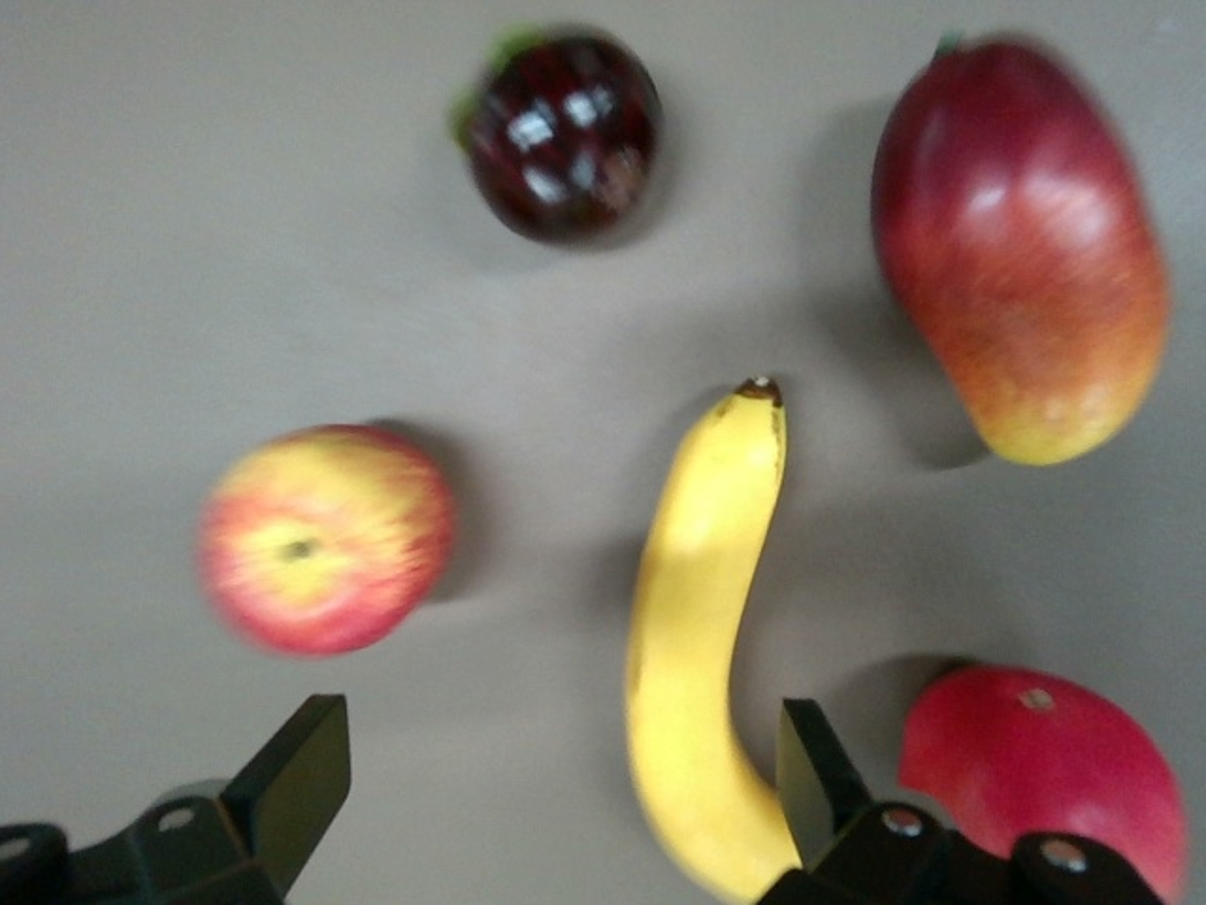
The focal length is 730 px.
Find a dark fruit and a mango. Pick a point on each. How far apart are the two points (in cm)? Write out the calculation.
Dark fruit: pixel (564, 108), depth: about 20.4 cm
Mango: pixel (1018, 247), depth: about 18.9 cm
Offset across the image: about 12.7 cm
Depth offset = 20.4 - 18.9 = 1.5 cm
Distance = sqrt(offset across the image^2 + depth offset^2) = sqrt(12.7^2 + 1.5^2) = 12.8 cm
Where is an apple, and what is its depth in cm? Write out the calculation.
Pixel: (326, 538)
Edges: (200, 541), (451, 541)
Apparent span = 451 - 200 = 251 px
Actual span: about 7.5 cm
Depth = focal length * actual span / apparent span = 730 * 7.5 / 251 = 21.8 cm
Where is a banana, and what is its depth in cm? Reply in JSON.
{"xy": [707, 643], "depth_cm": 23.3}
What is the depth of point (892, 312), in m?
0.247
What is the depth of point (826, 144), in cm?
24.1
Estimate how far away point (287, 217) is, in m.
0.265
